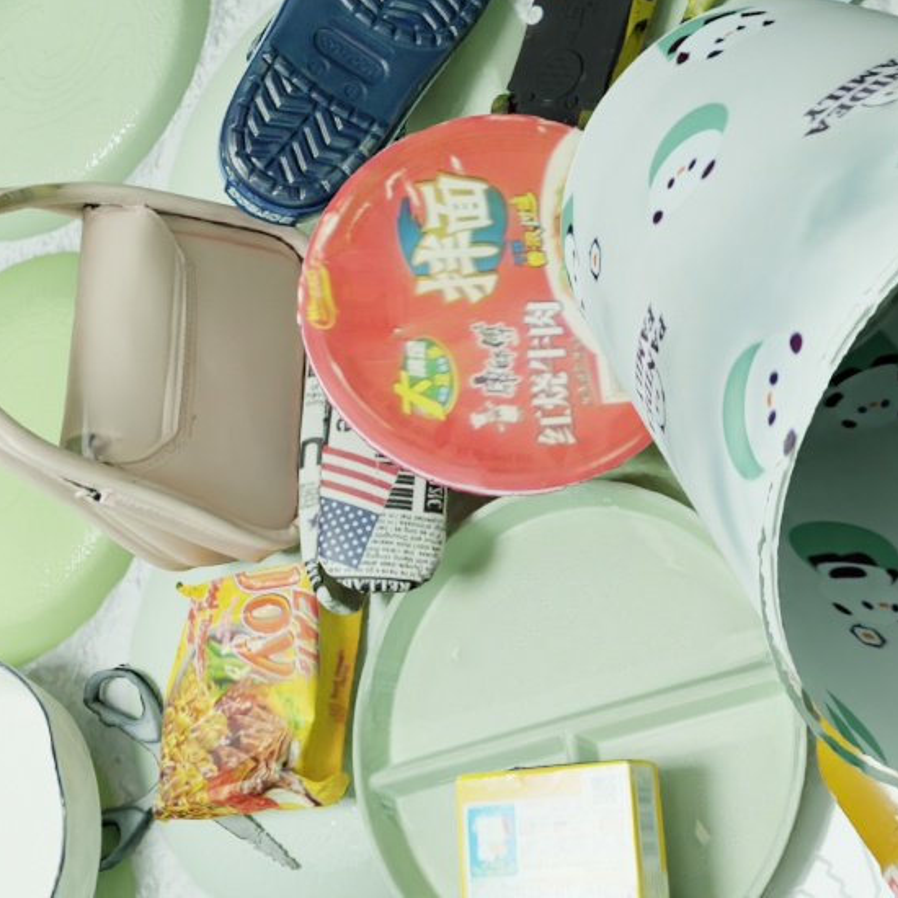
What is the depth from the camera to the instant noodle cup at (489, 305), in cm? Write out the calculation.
Edge pixels: (436, 124), (523, 495)
Actual size parallel to the image plane ≈ 18.3 cm
Apparent size = sqrt((523 - 436)^2 + (495 - 124)^2) = 381 px
Focal length ≈ 1500 px
Depth = focal length * actual size / apparent size = 1500 * 18.3 / 381 = 72.0 cm
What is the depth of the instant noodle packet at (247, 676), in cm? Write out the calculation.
Edge pixels: (258, 567), (258, 812)
Actual size parallel to the image plane ≈ 12.5 cm
Apparent size = 812 - 567 = 245 px
Depth = focal length * actual size / apparent size = 1500 * 12.5 / 245 = 76.5 cm
